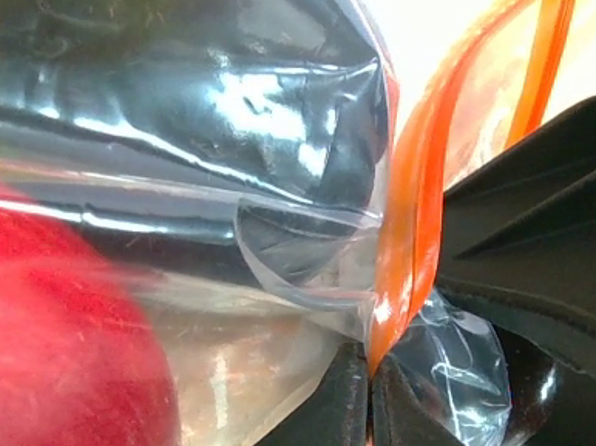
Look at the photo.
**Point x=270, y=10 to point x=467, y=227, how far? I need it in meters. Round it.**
That's roughly 0.07 m.

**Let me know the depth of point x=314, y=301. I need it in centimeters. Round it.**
The camera is 15 cm from point x=314, y=301.

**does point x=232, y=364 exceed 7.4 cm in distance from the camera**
Yep

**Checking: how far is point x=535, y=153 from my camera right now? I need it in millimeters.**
It's about 148 mm away.

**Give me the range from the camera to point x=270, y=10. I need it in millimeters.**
The camera is 146 mm from point x=270, y=10.

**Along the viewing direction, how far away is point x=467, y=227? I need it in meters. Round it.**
Maybe 0.15 m.

